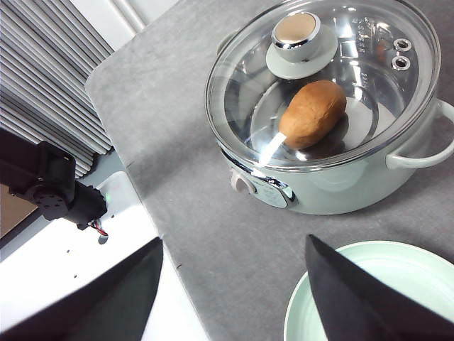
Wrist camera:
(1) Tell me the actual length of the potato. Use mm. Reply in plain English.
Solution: Lengthwise, the potato comes in at around 89 millimeters.
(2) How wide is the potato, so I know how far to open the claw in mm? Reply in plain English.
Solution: The true width of the potato is 58 millimeters.
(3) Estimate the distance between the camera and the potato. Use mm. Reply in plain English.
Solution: From where the picture was taken, the potato is about 363 millimeters away.
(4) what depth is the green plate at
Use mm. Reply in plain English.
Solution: The depth of the green plate is 337 millimeters.
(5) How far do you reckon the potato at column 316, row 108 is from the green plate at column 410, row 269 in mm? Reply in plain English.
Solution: Measured in 3D, the distance from the potato at column 316, row 108 to the green plate at column 410, row 269 is 198 millimeters.
